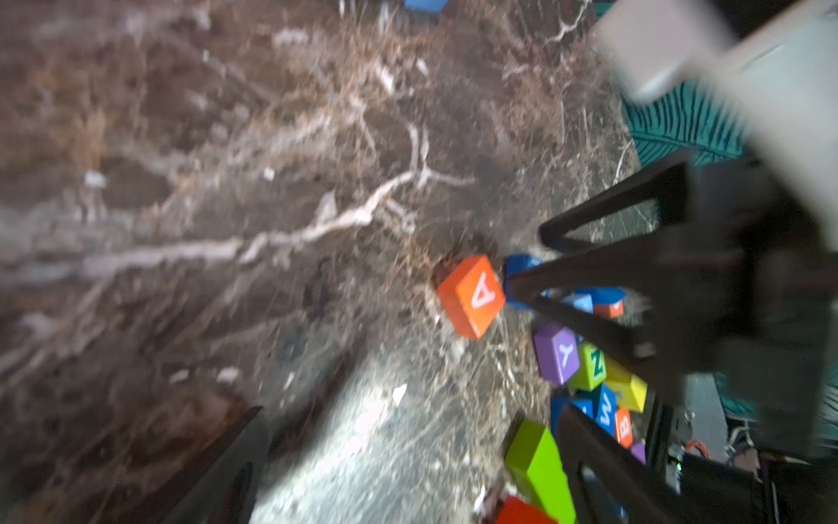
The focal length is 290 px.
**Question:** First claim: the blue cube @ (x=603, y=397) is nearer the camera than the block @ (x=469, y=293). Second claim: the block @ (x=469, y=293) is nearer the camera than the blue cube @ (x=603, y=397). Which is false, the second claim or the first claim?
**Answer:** the first claim

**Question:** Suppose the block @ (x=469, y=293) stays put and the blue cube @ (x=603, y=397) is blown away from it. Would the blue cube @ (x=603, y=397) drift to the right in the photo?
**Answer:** yes

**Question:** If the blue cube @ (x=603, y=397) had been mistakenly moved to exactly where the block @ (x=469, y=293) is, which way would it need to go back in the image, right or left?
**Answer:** right

